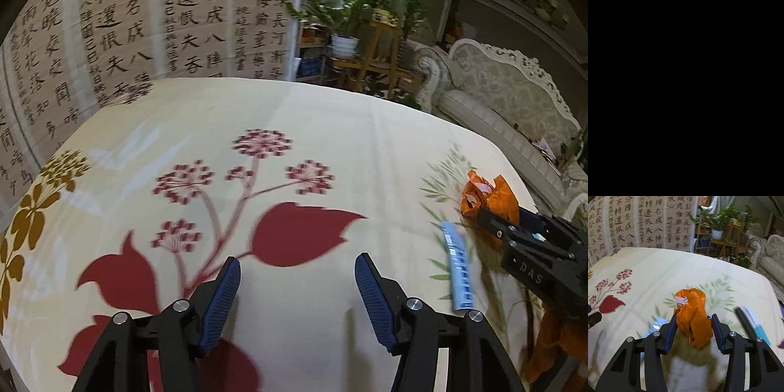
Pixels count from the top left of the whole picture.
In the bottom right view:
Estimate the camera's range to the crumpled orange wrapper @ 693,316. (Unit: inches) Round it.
Roughly 4 in.

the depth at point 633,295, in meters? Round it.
Around 0.18 m.

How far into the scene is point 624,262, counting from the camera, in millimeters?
It's roughly 283 mm from the lens.

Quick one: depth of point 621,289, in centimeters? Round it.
Point 621,289 sits about 19 cm away.

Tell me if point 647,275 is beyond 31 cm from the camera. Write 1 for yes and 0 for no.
0

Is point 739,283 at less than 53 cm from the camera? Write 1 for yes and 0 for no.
1

